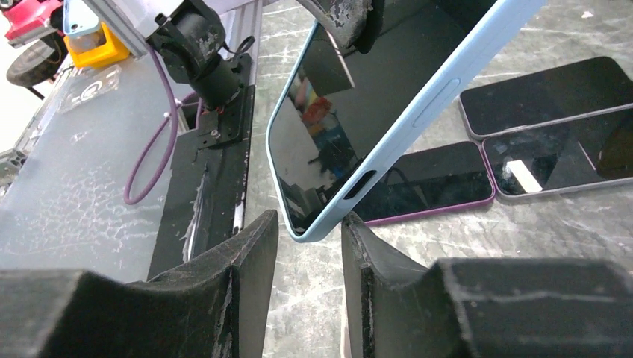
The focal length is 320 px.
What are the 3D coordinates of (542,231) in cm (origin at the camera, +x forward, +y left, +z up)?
(26.5, -18.2, -4.5)

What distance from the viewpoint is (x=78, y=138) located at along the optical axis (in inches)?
24.03

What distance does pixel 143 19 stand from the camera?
0.369 meters

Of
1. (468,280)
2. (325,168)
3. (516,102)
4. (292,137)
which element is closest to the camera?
(468,280)

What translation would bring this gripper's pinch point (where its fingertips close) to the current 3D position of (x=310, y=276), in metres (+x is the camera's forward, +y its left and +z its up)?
(0.161, 0.006, -0.076)

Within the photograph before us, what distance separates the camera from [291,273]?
0.318m

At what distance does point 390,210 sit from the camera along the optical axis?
12.28 inches

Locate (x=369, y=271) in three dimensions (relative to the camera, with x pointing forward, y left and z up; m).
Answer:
(0.077, -0.011, -0.022)

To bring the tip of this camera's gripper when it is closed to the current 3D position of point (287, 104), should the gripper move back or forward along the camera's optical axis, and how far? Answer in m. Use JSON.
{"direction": "forward", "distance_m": 0.024}

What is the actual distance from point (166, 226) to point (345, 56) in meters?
0.361

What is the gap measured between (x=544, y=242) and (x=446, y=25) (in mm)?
246

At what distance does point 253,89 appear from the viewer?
506 millimetres

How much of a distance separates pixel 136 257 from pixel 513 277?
1.459 ft

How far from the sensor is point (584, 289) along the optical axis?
32 mm

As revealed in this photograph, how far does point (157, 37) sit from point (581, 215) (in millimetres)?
474

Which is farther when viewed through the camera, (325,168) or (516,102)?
(516,102)

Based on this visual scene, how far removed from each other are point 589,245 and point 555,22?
0.280 m

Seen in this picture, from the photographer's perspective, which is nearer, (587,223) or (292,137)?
(292,137)

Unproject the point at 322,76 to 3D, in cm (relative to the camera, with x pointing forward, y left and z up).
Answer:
(14.2, 0.0, 4.4)

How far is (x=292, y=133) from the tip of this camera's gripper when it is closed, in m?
0.044

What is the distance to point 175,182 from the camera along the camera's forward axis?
44.2cm

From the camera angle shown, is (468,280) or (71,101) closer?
(468,280)

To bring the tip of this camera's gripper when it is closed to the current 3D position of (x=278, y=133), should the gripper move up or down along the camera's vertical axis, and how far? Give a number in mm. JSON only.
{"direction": "up", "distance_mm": 43}

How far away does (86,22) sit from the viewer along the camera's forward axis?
2.263ft

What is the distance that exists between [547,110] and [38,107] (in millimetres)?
995

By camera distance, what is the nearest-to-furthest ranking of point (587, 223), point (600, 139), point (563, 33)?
point (587, 223) → point (600, 139) → point (563, 33)

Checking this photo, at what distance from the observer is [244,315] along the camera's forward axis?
0.081 m
